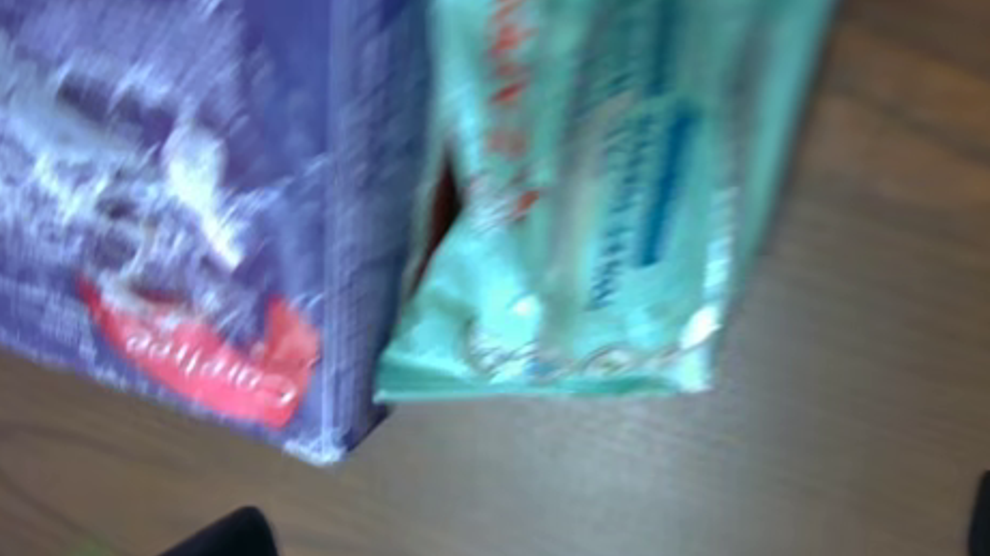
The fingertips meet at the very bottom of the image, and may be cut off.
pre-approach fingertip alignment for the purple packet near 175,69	Left: 7 cm, then up: 6 cm
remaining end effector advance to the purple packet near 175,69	5 cm
